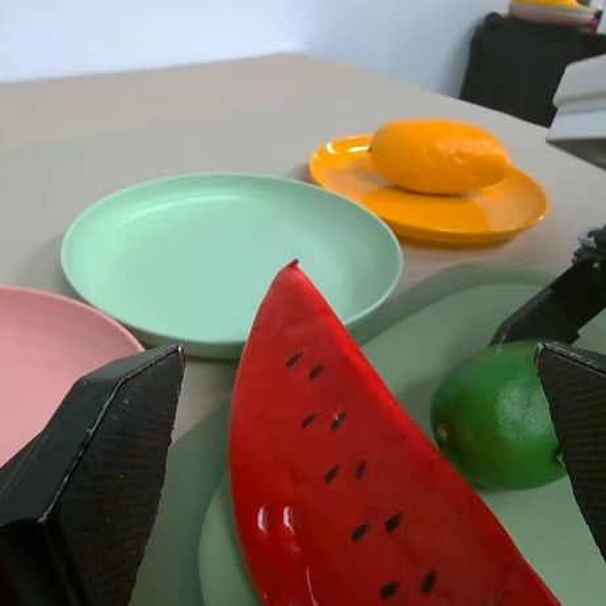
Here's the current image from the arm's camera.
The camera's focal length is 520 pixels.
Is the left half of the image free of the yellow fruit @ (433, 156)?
Yes.
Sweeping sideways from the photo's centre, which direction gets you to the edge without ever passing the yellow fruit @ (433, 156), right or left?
Left.
